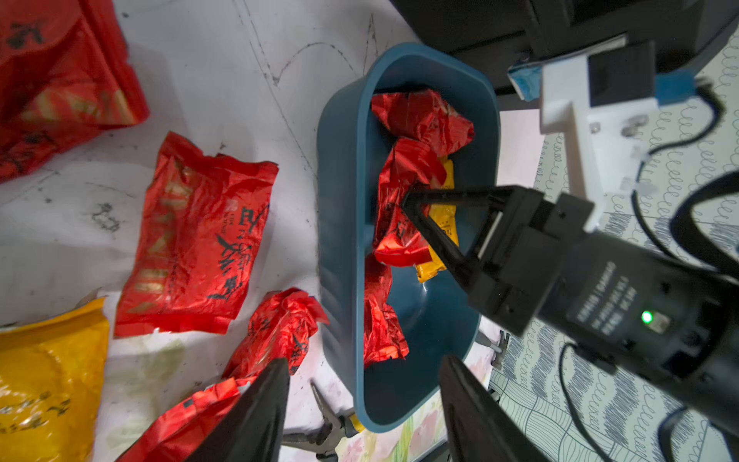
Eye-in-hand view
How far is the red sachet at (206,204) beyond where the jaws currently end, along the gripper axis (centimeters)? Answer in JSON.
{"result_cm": 5.5}
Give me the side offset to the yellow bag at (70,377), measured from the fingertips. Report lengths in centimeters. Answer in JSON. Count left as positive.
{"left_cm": 11.5}
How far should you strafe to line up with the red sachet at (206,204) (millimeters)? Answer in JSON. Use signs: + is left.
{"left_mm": 77}
